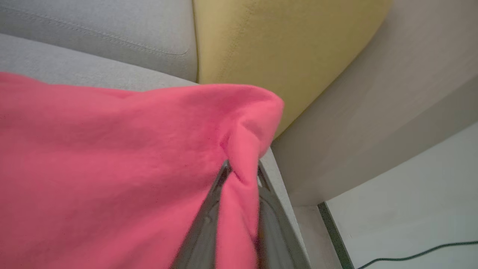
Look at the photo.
In terms of depth, which comes first from the camera: the surface at column 339, row 115 or the surface at column 333, row 31? Reply in plain English.
The surface at column 339, row 115 and the surface at column 333, row 31 differ in depth, and the closer of them is the surface at column 333, row 31.

what depth is the beige wall panel at pixel column 374, row 111 at
Give it in millimeters. No need to be exact. Reply in plain English.
As far as I can tell, the beige wall panel at pixel column 374, row 111 is 404 mm from the camera.

More than 770 mm between the camera and the surface at column 251, row 15?
no

